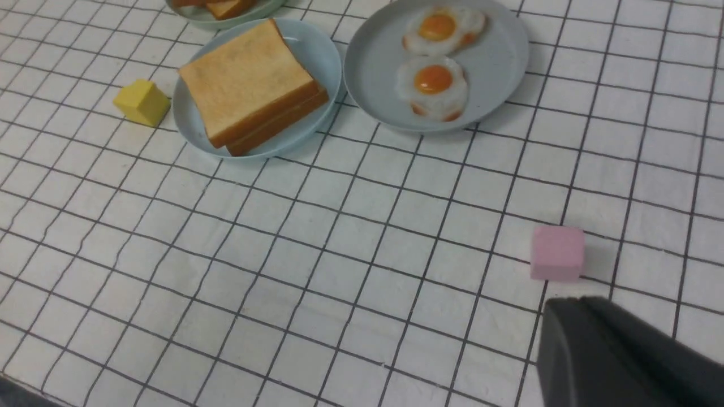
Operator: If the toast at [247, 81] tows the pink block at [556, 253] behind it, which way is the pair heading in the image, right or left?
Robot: Left
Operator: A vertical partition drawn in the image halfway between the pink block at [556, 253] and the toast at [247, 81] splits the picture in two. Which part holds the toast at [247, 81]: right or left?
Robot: Left
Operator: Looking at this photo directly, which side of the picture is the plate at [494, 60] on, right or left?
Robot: Right
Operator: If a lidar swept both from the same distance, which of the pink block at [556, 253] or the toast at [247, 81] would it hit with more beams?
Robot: The toast
